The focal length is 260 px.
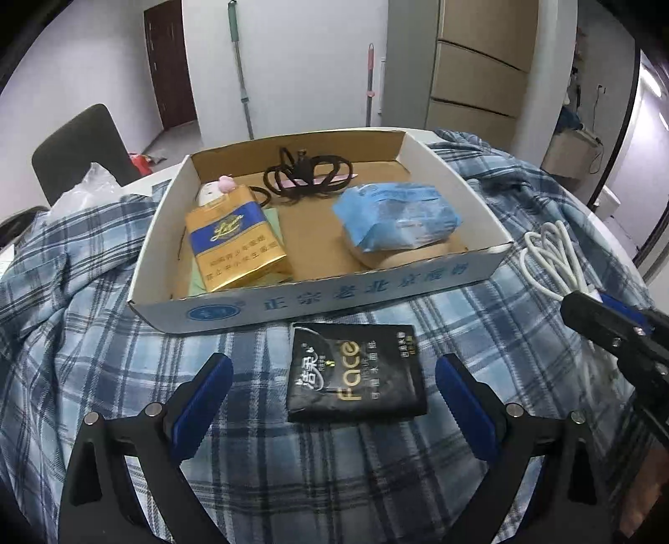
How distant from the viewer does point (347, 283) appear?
0.422 ft

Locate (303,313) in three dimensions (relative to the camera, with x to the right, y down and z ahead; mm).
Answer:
(-18, 18, 147)

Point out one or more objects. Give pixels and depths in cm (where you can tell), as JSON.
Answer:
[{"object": "blue wet-wipe pack", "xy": [395, 215], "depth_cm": 14.5}, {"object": "black tissue pack", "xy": [358, 373], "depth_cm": 10.8}, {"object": "shallow cardboard box", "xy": [318, 298], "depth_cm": 13.6}, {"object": "blue plaid shirt", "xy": [84, 318]}, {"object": "gold-and-blue carton", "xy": [236, 246], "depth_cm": 14.8}]

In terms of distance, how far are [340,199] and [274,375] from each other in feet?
0.373

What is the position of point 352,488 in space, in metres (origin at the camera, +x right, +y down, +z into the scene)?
(0.009, 0.097, 0.092)

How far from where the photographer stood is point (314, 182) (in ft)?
0.758

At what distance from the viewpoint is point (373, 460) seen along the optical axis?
4.03 inches

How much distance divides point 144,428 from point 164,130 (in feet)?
14.193

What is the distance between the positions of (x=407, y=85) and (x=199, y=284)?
1.157 metres

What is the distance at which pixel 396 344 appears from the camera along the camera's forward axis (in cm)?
11.8

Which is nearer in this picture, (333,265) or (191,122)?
(333,265)

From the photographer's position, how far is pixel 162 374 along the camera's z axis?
0.125 metres

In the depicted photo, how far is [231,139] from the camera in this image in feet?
3.572

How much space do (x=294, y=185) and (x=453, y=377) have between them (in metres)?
0.192

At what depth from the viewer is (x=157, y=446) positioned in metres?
0.050

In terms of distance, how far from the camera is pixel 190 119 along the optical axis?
9.026 ft

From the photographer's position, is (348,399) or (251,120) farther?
(251,120)

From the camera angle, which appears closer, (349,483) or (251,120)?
(349,483)
